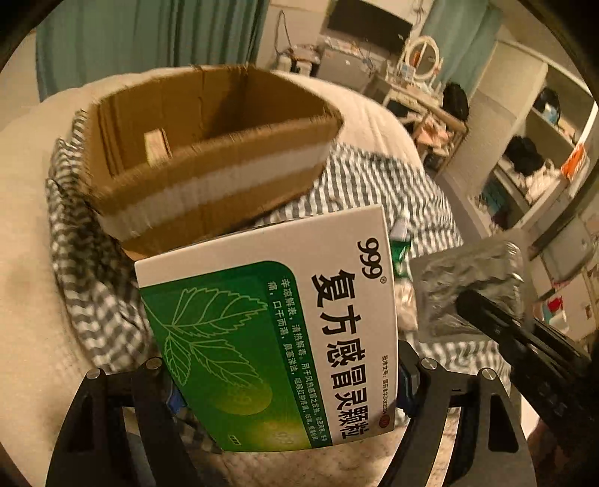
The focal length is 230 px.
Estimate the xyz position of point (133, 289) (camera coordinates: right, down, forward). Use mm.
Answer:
(-177, 37, 214)

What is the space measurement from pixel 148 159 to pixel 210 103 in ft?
0.569

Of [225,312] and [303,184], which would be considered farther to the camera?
[303,184]

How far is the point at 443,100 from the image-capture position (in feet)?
5.205

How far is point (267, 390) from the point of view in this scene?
2.51 inches

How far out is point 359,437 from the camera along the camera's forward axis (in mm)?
69

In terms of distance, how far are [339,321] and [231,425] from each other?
5.7cm

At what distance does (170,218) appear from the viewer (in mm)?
171

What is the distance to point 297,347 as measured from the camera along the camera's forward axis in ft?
0.201

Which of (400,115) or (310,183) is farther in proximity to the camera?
(400,115)

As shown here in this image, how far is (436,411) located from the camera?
4.7 centimetres

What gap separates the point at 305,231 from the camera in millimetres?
57

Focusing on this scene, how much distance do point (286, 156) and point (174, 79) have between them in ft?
0.768

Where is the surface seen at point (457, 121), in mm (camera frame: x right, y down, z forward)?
(1209, -981, 1122)

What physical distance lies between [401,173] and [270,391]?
48.2 centimetres

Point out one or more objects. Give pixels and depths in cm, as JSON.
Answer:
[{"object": "green-and-white medicine box", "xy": [273, 326], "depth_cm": 6.1}, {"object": "open cardboard box", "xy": [210, 180], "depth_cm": 17.2}]

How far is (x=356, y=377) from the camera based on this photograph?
0.063m

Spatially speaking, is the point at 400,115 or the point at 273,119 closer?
the point at 273,119
